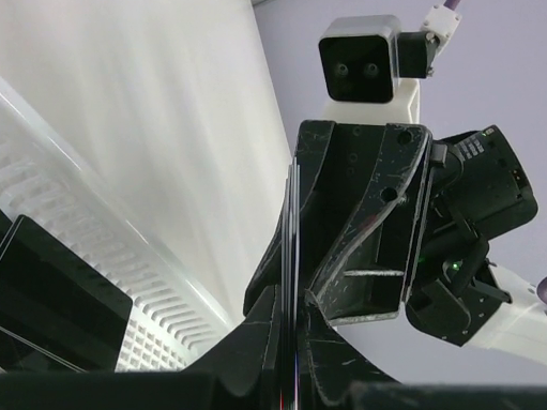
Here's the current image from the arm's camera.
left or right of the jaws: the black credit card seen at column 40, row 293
Left.
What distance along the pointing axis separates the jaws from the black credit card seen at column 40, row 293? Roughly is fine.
3 centimetres.
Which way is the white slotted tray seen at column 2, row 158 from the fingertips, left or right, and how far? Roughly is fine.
13 centimetres left.
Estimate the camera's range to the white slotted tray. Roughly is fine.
19 centimetres.
